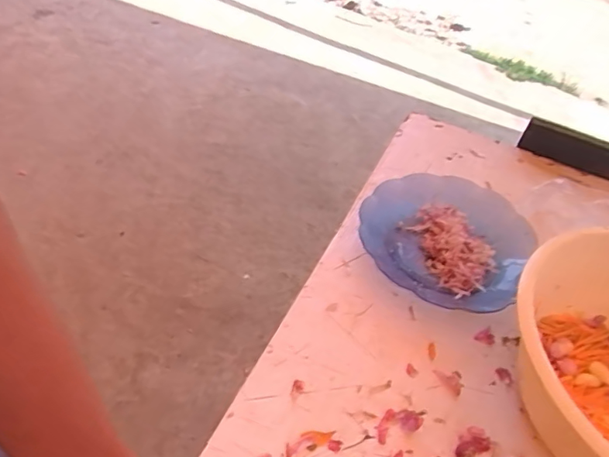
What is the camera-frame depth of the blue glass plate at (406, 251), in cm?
52.4
